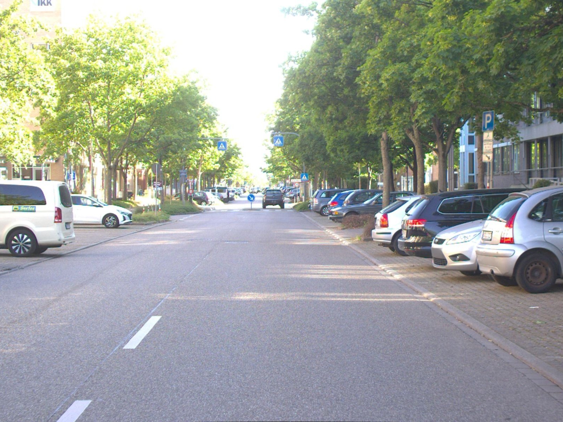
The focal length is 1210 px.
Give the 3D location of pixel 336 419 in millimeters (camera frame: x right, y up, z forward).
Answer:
(373, -1397, 8136)

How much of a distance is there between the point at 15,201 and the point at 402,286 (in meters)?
13.5

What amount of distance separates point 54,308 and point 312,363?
6.10 meters

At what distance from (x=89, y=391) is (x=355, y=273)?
12994mm

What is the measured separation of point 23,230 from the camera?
29.5m

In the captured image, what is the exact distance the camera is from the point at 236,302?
1630cm

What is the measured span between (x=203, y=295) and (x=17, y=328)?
4.18 m

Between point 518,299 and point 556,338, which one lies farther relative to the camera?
point 518,299

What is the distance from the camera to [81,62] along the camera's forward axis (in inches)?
2234

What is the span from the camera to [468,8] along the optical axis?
896 inches

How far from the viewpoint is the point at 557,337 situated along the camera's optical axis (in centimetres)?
1225

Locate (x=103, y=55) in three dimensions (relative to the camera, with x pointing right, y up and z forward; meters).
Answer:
(-8.51, 7.41, 57.71)

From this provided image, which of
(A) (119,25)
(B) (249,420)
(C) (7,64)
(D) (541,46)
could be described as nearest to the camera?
(B) (249,420)

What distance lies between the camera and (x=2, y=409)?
8526mm

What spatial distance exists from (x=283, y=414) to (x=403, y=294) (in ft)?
31.1

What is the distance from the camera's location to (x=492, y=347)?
460 inches

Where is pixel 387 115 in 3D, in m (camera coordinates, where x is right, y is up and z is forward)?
(2.95, 2.64, 33.57)

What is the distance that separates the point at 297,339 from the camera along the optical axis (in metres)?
12.4

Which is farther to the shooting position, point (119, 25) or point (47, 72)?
point (119, 25)

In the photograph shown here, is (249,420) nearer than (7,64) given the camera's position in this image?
Yes

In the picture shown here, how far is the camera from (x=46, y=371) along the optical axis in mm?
10273

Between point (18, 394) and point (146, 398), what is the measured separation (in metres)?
0.98

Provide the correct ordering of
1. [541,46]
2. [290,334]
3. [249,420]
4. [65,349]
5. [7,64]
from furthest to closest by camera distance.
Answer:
[7,64] → [541,46] → [290,334] → [65,349] → [249,420]
